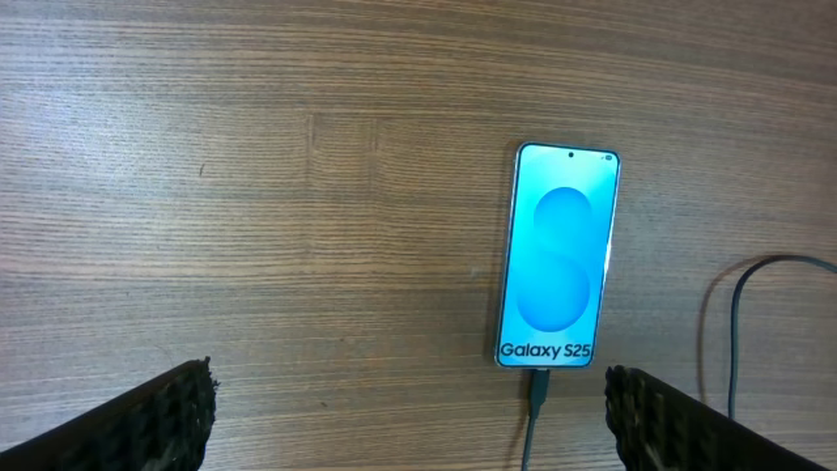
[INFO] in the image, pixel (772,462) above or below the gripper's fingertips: below
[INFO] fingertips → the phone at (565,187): 8in
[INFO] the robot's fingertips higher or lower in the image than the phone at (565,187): lower
